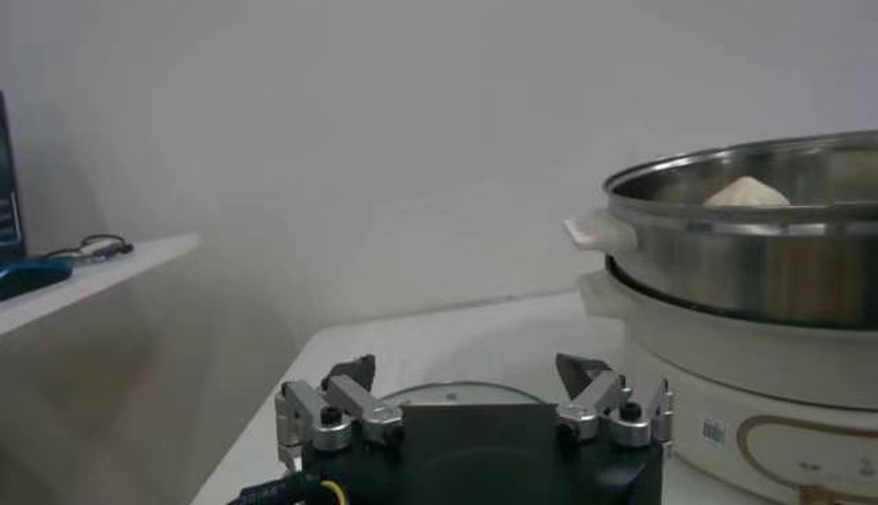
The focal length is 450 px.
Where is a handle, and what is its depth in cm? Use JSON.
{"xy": [601, 233], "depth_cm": 34.8}
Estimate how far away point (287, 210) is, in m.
0.738
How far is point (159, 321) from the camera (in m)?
0.811
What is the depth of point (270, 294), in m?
0.783
